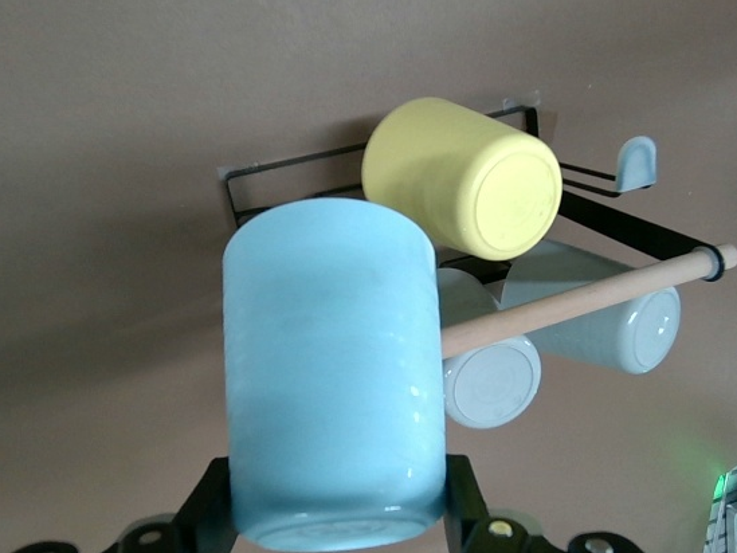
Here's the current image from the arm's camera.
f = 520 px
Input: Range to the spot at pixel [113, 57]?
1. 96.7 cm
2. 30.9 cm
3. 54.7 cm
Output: 2.
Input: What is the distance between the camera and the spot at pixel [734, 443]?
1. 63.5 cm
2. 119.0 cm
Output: 1.
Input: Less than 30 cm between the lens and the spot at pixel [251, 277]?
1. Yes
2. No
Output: 1.
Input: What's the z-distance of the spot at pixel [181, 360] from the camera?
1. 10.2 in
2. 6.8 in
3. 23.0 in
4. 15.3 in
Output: 4.
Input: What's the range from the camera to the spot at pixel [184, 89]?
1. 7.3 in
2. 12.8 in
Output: 2.
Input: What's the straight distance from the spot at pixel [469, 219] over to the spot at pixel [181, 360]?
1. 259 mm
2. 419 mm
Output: 1.
